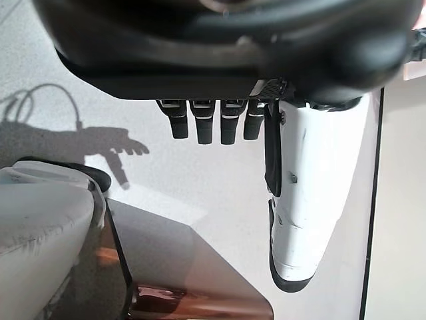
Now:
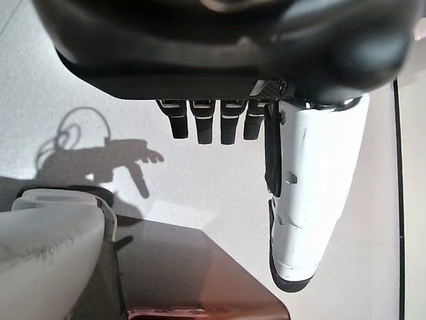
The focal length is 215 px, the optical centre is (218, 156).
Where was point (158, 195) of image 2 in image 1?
[151, 185]
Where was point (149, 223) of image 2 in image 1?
[140, 211]
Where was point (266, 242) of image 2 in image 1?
[249, 246]
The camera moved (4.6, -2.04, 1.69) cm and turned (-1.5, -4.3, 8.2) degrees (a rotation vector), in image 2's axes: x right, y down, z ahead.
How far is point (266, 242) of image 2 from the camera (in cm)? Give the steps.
Match in image 1: (249, 246)
Lens distortion: small
Without the rotation = (249, 246) rotated by (1.5, 4.3, -8.2) degrees = (277, 234)
Disparity in x = 277 - 266 = 11 px
Pixels from centre = 277 - 218 = 59 px
Depth = (focal length * move right - pixels from centre * move ahead) / disparity = (215 * 4.6 - 59 * 1.69) / 11 = (989 - 99.71) / 11 = 889.29 / 11 = 80.8 cm
